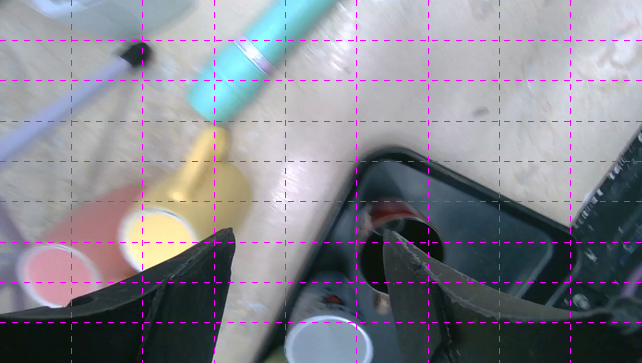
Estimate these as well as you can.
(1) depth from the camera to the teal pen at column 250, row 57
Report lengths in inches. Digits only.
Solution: 10
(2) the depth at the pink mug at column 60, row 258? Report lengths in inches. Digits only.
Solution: 9
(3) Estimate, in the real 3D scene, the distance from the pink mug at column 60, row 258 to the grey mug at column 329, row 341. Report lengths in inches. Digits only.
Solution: 8
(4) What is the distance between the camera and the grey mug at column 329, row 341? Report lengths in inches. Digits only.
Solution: 11
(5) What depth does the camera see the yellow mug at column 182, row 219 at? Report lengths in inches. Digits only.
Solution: 9
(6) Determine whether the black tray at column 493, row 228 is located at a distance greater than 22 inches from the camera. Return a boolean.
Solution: false
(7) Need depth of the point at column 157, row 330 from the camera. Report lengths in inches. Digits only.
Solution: 3
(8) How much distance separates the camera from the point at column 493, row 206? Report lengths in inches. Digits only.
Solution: 12
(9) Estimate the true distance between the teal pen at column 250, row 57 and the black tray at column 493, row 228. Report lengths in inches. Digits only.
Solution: 11
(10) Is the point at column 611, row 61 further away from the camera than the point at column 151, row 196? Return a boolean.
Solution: true
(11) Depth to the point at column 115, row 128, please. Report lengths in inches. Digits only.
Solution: 12
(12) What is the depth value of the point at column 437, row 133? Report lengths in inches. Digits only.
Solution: 12
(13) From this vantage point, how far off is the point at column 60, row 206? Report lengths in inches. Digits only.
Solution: 13
